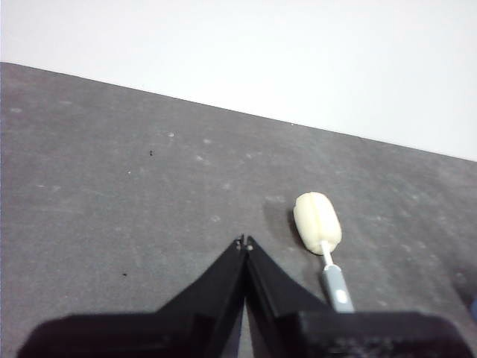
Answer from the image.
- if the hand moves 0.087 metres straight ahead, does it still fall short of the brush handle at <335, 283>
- Yes.
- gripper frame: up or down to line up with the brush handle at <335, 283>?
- Down.
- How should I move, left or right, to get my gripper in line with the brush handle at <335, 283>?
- Right.
